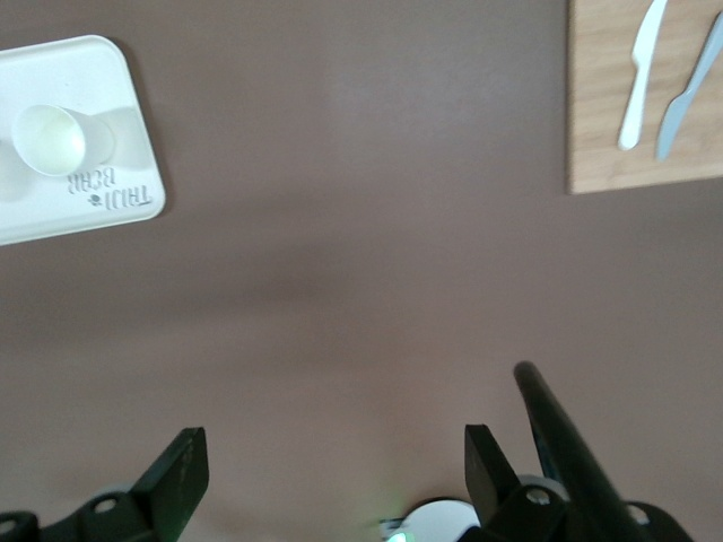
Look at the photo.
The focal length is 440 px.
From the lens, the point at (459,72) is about 53.0 cm away.
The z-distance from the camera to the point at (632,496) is 71.5 cm.
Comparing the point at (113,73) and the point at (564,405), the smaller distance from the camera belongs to the point at (113,73).
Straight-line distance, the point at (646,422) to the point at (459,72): 59.5 cm.
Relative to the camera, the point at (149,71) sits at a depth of 52.9 cm.
